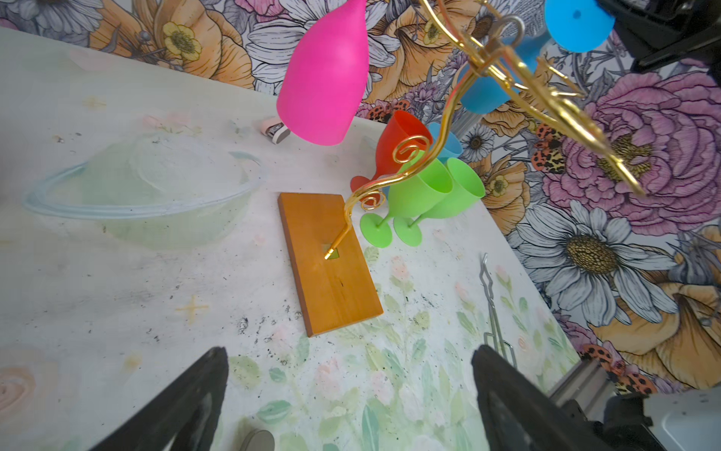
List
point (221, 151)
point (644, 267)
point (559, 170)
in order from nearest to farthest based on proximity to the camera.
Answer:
point (221, 151) → point (644, 267) → point (559, 170)

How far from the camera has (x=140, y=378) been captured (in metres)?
0.244

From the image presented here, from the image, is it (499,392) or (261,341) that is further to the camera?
(261,341)

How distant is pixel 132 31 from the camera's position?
411 millimetres

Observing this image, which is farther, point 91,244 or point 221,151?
point 221,151

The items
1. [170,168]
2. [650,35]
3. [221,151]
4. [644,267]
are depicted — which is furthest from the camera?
[644,267]

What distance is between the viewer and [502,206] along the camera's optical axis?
0.851 m

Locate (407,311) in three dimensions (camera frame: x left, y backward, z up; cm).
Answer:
(-7.9, -45.0, -13.7)

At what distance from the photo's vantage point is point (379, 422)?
336 millimetres

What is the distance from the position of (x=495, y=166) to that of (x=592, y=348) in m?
0.530

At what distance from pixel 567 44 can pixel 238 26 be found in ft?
1.684

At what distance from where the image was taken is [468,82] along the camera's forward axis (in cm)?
19.9

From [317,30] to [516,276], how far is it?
710 mm

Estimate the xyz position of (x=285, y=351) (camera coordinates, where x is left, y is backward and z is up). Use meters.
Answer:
(0.094, -0.320, -0.146)

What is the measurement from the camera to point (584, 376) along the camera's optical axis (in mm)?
606

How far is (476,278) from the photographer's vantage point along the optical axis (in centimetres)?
59.7

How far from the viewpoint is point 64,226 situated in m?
0.268

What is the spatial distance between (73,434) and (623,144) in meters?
1.016

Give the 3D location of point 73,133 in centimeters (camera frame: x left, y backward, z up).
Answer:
(37.8, -31.7, 11.2)

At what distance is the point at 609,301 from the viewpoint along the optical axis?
0.659 metres

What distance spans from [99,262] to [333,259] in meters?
0.274

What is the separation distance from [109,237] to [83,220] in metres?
0.032

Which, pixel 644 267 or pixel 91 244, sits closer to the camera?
pixel 91 244
